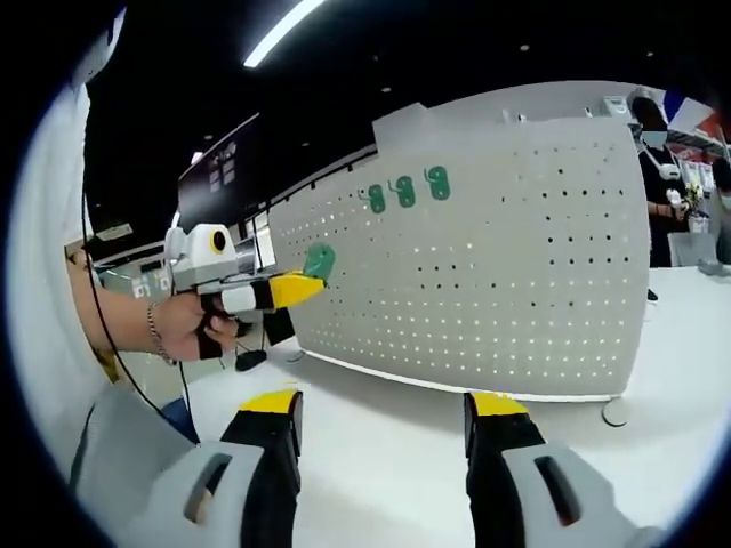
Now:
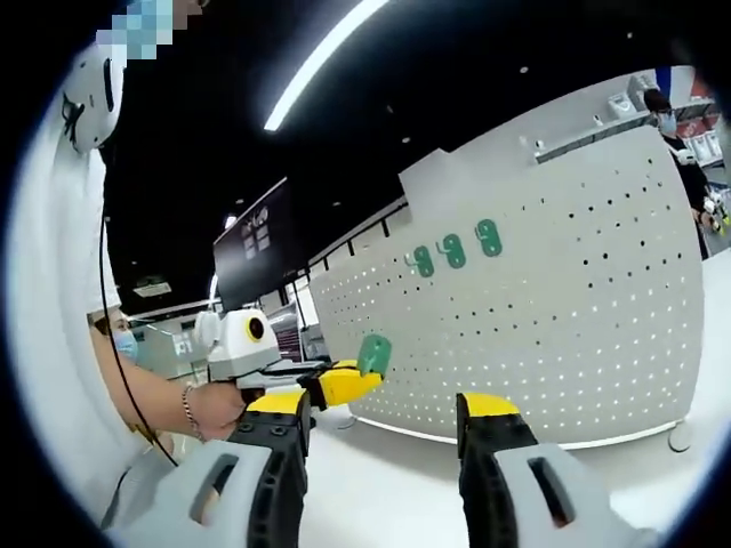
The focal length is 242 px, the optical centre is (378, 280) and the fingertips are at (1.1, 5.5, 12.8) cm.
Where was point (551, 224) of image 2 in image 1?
[500, 181]
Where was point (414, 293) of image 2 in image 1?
[364, 227]
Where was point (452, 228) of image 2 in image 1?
[407, 172]
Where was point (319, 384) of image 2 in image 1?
[268, 285]
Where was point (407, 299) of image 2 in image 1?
[357, 232]
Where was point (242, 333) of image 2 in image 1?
[206, 245]
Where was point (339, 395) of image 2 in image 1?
[286, 295]
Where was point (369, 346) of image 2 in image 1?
[315, 255]
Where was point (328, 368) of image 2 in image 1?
[277, 274]
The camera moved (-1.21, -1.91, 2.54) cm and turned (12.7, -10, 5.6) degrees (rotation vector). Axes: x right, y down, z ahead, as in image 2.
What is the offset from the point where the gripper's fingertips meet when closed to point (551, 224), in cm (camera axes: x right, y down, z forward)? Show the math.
Same point in image 1: (500, 181)
Lens distortion: too large to triangulate
Depth by eye ≈ 20.8 cm
Right of the camera ≈ 18.7 cm
Down from the camera ≈ -6.1 cm
From the fingertips = (right, down, depth) − fingertips = (18.7, -6.1, 20.8) − (1.1, 5.5, 12.8) = (17.6, -11.6, 8.0) cm
Between the fingers? no
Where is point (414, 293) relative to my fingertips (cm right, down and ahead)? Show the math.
Same point in image 1: (364, 227)
Lens distortion: too large to triangulate
Depth by eye ≈ 36.0 cm
Right of the camera = (x − centre x) × depth / focal length = (414 − 378) × 36.0 / 242 = 5.4 cm
Down from the camera = (y − centre y) × depth / focal length = (293 − 280) × 36.0 / 242 = 1.9 cm
From the fingertips = (right, down, depth) − fingertips = (5.4, 1.9, 36.0) − (1.1, 5.5, 12.8) = (4.3, -3.6, 23.2) cm
Between the fingers? no
